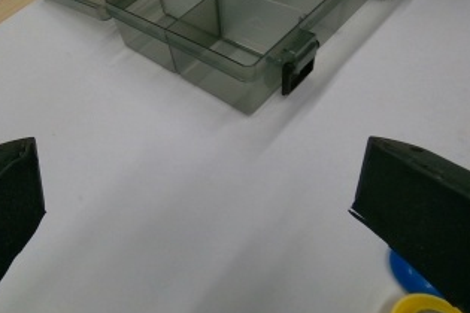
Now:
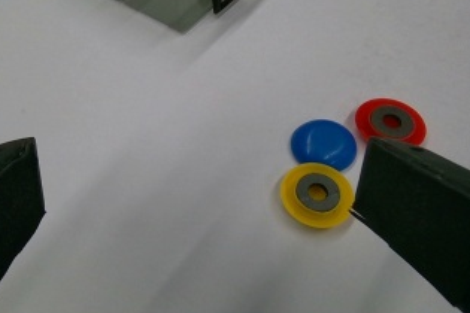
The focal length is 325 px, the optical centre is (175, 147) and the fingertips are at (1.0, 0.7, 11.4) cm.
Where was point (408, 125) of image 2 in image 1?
out of view
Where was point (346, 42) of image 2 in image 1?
[435, 135]
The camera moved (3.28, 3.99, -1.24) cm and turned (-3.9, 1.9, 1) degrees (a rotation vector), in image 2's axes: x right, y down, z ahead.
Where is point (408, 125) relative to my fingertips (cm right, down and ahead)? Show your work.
Match in image 1: out of view, so can't triangulate
Depth by eye ≈ 14.4 cm
Right of the camera = (x - centre x) * depth / focal length = (408 - 175) * 14.4 / 325 = 10.3 cm
Down from the camera = (y - centre y) * depth / focal length = (125 - 147) * 14.4 / 325 = -1.0 cm
From the fingertips = (right, down, depth) - fingertips = (10.3, -1.0, 14.4) - (1.0, 0.7, 11.4) = (9.3, -1.7, 3.0) cm
Would the fingertips close on that exact spot? no
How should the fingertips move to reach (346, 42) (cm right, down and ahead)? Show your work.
Match in image 1: (435, 135)
Lens distortion: small
Corrected for the turn = (435, 135) rotated by (3.9, -1.9, -1) degrees = (419, 109)
Disparity in x = 419 - 346 = 73 px
Pixels from centre = 419 - 175 = 244 px
Depth = (focal length * move right - pixels from centre * move ahead) / disparity = (325 * 3.28 - 244 * (-1.24)) / 73 = (1066 - (-302.56)) / 73 = 1368.56 / 73 = 18.7 cm
Right of the camera ≈ 9.9 cm
Down from the camera ≈ -6.2 cm
From the fingertips = (right, down, depth) - fingertips = (9.9, -6.2, 18.7) - (1.0, 0.7, 11.4) = (8.9, -6.9, 7.3) cm
Would the fingertips close on that exact spot? no
